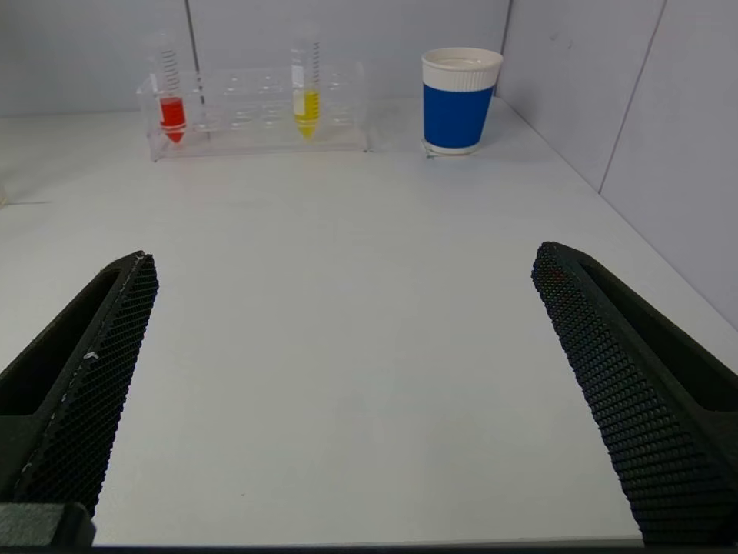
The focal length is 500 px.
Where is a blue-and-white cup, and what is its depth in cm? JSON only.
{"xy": [461, 70], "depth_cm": 46.3}
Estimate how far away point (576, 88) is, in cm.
48.0
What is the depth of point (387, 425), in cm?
26.0
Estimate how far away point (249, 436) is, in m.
0.258
